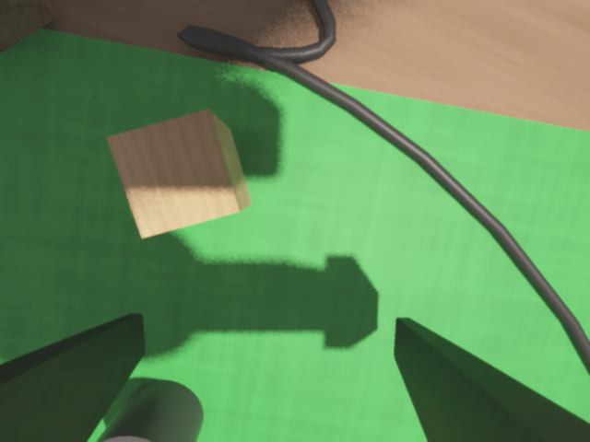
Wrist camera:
**Question:** Depth reading at the cube seen at [180, 172]?
(A) 3.2 in (B) 1.1 in (C) 1.9 in (D) 0.7 in
**Answer:** A

**Question:** What is the distance between the camera and pixel [199, 362]?
(A) 7.9 in (B) 2.9 in (C) 4.7 in (D) 1.7 in
**Answer:** C

**Question:** Please give distance of pixel [49, 300] from the cube seen at [180, 172].
(A) 7.7 in (B) 5.2 in (C) 3.5 in (D) 2.4 in
**Answer:** C

**Question:** Roughly how far is pixel [153, 323] from pixel [199, 362] in the actual scene?
(A) 1.8 in (B) 1.0 in
**Answer:** B

**Question:** Distance from pixel [331, 92] to pixel [133, 112]?
(A) 0.7 in (B) 1.5 in (C) 2.9 in
**Answer:** C

**Question:** Judging from the image, how far is pixel [32, 251] from pixel [149, 8]?
(A) 4.1 in (B) 1.7 in (C) 2.7 in (D) 1.1 in
**Answer:** A

